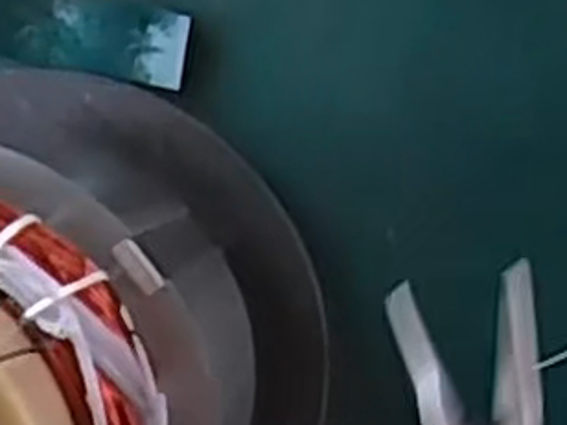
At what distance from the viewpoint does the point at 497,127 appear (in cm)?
43.3

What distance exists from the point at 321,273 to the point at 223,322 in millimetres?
48

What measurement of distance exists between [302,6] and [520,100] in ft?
0.269

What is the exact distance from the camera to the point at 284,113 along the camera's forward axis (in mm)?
434

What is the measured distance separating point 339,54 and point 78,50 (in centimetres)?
9.1

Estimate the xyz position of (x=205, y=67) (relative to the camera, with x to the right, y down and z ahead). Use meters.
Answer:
(-0.027, -0.050, 0.435)

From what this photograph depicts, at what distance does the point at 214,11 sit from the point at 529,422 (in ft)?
0.753

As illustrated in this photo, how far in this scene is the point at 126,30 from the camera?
0.438m

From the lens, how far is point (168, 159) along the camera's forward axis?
0.433 meters

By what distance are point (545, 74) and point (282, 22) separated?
9.3 cm

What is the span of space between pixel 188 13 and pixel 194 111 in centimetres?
3.4

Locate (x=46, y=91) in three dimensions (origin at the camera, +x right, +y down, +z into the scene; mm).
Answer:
(-80, -41, 432)

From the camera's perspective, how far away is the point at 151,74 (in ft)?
1.436

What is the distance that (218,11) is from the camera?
43.4cm

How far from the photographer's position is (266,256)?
43.2 centimetres

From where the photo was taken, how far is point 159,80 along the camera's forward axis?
438 millimetres

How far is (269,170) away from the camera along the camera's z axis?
0.434 metres

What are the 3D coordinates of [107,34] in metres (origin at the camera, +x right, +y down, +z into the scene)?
(-0.061, -0.062, 0.440)
